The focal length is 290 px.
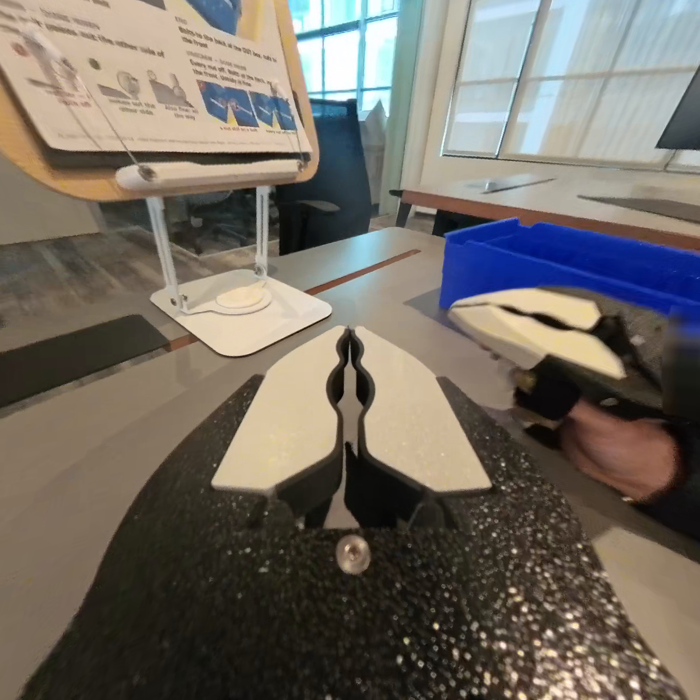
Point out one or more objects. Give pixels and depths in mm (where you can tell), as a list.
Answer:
- white stand (242, 314): 386 mm
- dark monitor (681, 121): 1741 mm
- black mat (76, 352): 311 mm
- blue bin (568, 265)
- grey table (94, 435): 229 mm

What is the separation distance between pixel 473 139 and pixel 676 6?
1653 mm

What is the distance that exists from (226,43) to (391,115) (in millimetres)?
4168

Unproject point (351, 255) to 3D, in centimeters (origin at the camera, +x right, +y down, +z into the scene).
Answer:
(0.3, -19.8, 61.7)

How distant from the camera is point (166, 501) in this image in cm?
6.1

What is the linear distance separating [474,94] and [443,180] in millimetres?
881

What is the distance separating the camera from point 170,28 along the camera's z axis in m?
0.259

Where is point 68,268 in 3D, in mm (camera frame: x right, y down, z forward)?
(-2062, -597, 2153)

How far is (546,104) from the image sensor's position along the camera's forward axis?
3.036m

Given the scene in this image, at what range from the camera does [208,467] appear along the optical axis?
6.7 cm

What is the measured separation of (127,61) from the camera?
23.6 cm

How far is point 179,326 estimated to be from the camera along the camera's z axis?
36.2 cm

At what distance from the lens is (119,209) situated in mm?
3230

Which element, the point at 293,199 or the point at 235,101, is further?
the point at 293,199

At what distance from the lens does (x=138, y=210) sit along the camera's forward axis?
10.844ft

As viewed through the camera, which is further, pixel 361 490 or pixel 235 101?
pixel 235 101

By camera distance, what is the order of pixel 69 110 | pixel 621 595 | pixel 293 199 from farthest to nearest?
pixel 293 199
pixel 69 110
pixel 621 595

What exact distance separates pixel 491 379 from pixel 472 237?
22.9 cm
